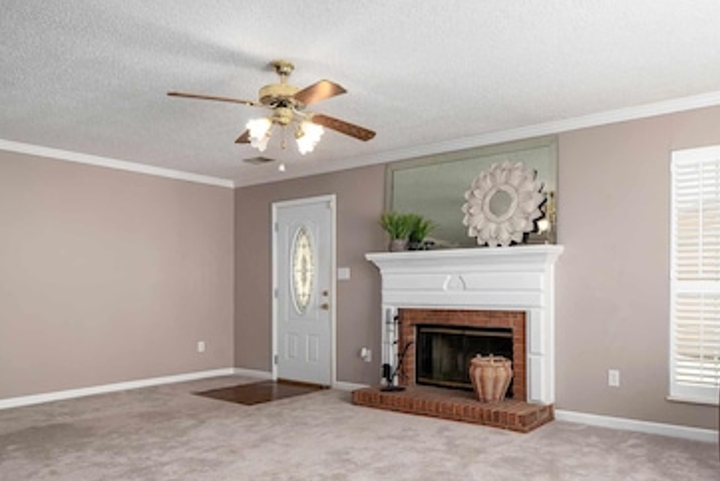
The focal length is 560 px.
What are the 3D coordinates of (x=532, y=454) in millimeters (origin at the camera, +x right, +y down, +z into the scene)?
(1085, 1351, 3270)

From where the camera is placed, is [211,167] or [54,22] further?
[211,167]

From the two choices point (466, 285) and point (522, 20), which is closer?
point (522, 20)

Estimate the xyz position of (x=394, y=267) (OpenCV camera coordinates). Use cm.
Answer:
(35, 26, 524)

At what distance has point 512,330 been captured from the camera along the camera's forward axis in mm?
4441

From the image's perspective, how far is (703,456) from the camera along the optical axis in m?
3.04

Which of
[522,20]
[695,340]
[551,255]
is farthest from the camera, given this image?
[551,255]

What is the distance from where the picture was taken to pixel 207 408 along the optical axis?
16.5ft

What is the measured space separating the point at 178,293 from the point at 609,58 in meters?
5.26

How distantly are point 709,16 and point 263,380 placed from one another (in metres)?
5.50

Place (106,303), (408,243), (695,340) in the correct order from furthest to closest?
(106,303), (408,243), (695,340)

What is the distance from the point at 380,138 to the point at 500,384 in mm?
2397

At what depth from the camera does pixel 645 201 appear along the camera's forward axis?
3813 mm

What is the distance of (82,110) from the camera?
4.66 m

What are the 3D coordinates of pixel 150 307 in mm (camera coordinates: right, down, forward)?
(-2209, 756, 6482)

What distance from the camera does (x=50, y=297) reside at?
19.2 feet

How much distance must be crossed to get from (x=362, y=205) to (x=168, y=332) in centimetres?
267

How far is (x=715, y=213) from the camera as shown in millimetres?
3471

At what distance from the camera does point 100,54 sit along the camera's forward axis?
11.6ft

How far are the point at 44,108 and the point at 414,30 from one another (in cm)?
304

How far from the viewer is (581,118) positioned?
4189 mm

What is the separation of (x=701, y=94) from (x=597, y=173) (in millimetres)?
881
